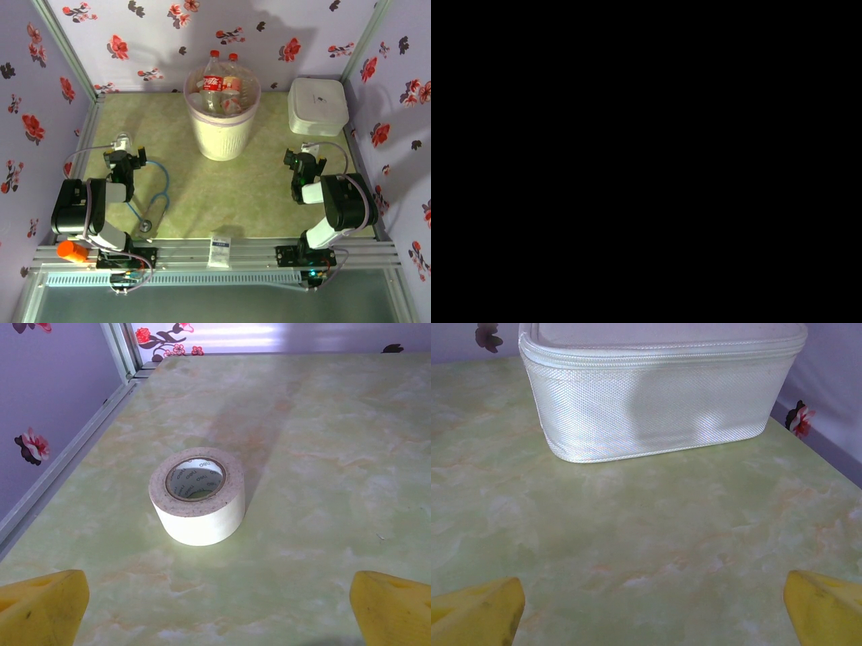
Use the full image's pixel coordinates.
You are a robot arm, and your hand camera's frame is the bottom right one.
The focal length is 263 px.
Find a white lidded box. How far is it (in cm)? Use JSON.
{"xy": [660, 390], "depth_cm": 18.9}
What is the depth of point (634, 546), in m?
0.174
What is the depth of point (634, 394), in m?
0.185
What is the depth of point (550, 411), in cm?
19.2
